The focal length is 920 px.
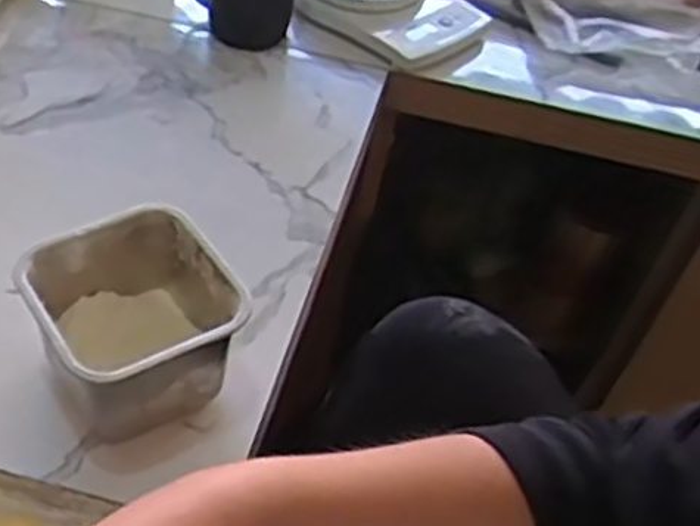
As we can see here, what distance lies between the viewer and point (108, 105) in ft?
2.598

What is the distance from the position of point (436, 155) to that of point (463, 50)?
16.1 cm

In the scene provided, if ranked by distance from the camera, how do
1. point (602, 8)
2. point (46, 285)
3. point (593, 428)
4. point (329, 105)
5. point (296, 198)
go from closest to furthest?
point (593, 428) → point (46, 285) → point (296, 198) → point (329, 105) → point (602, 8)

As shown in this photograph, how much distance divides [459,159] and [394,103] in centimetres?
17.0

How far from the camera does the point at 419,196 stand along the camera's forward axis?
107.1cm

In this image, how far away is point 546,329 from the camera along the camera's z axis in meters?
1.110

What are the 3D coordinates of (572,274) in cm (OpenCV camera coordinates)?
(24.0, 1.4, 106.7)

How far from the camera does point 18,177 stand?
2.370 ft

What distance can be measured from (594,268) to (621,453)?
68.9cm

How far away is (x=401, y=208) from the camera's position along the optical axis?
1.077m

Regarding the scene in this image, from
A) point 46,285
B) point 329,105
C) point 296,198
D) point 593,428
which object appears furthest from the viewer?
point 329,105

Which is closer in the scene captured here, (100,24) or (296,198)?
(296,198)

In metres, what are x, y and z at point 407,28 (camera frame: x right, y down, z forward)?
(0.050, -0.217, 0.880)

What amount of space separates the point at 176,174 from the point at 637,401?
0.582 meters

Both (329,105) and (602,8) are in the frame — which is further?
(602,8)

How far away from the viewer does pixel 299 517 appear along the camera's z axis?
331mm

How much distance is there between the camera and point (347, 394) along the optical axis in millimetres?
567

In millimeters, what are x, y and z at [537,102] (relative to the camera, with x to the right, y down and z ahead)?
(163, -143, 862)

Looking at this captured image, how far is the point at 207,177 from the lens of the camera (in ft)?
2.448

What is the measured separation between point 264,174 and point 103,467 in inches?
11.53

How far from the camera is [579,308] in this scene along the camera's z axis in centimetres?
108.7

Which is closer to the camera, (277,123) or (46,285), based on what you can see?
(46,285)

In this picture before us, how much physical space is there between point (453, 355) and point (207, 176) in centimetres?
29.2
